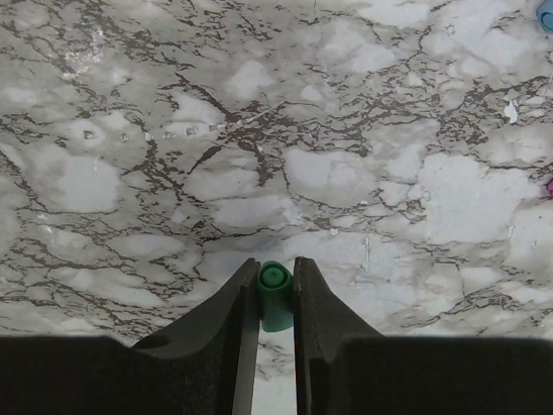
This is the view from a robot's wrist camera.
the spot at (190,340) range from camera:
7.4 centimeters
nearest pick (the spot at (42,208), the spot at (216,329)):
The spot at (216,329)
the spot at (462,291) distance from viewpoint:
19.0 centimeters
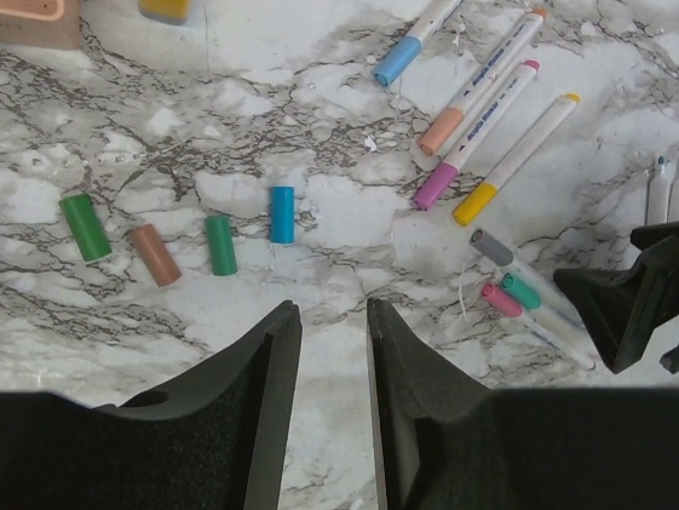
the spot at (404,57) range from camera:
26.4 centimeters
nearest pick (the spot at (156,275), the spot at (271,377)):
The spot at (271,377)
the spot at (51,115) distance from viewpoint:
21.7 centimeters
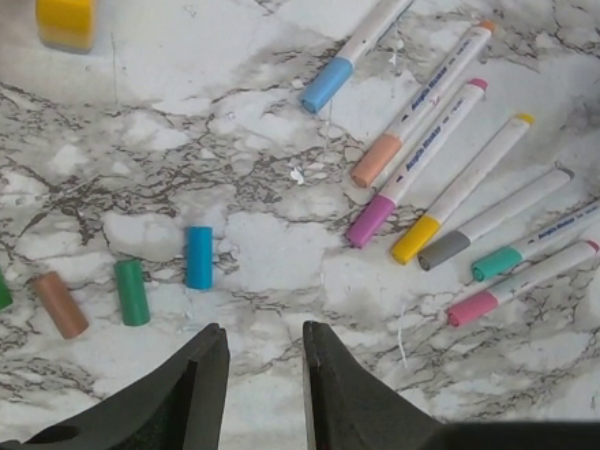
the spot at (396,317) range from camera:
31.4 centimeters
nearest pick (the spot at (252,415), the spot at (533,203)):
The spot at (252,415)
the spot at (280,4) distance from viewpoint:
27.6 centimeters
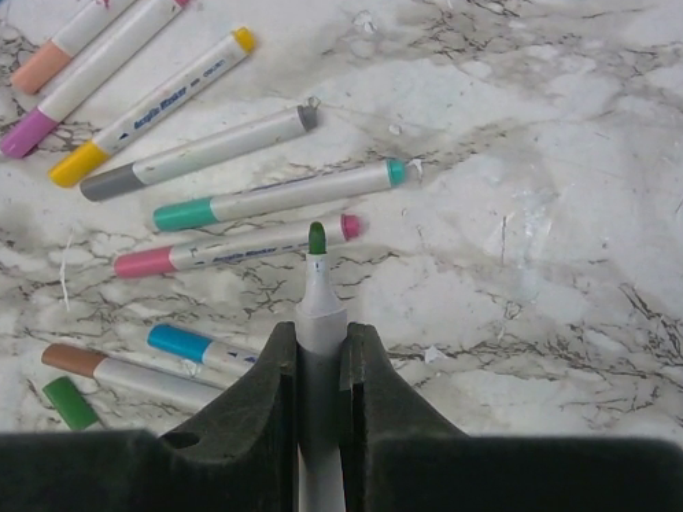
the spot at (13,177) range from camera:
28.5 centimeters
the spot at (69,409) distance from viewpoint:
27.8 centimeters
